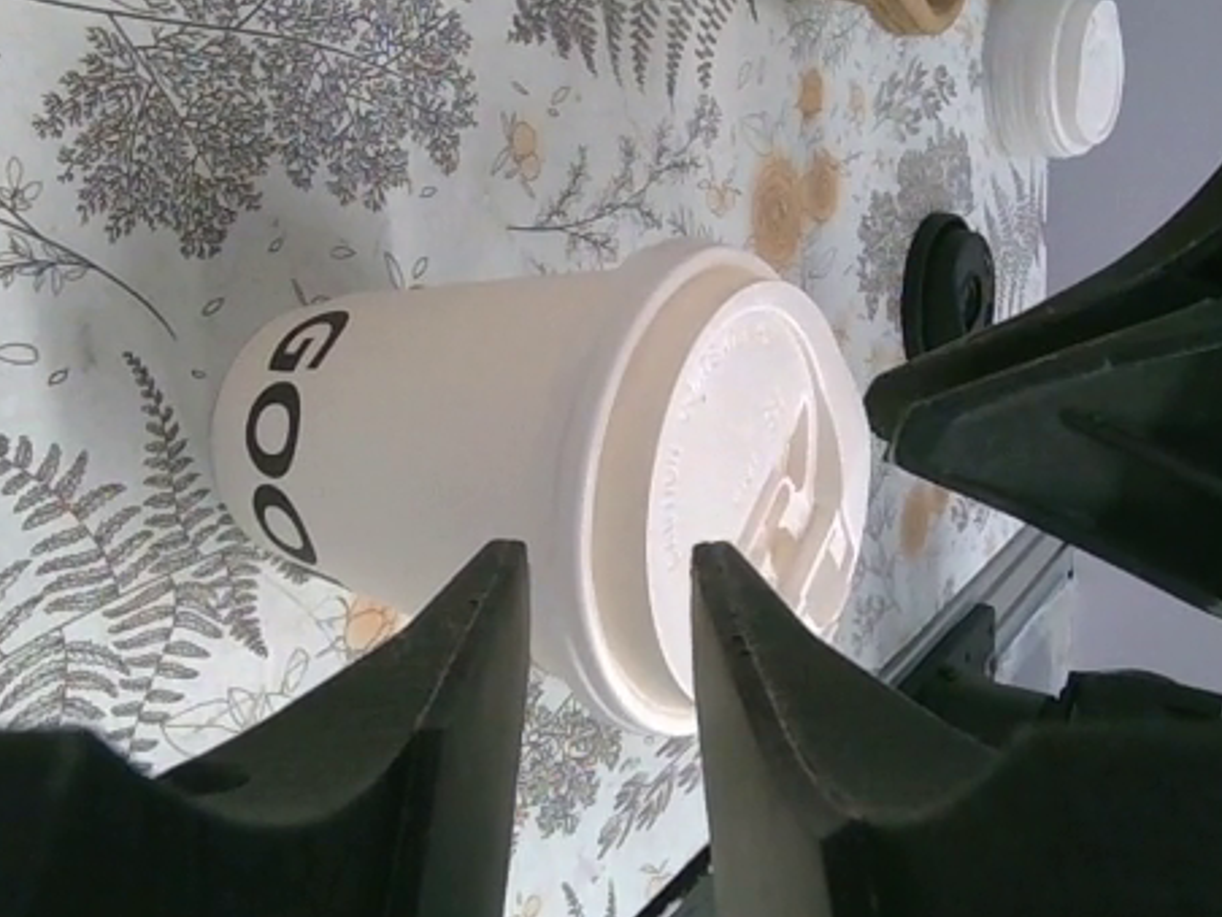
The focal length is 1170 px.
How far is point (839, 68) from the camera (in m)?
0.49
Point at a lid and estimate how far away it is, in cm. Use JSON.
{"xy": [763, 442], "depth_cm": 21.2}
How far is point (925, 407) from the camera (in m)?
0.24
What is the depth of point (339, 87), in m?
0.27
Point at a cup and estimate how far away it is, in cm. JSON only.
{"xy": [596, 415], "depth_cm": 17.9}
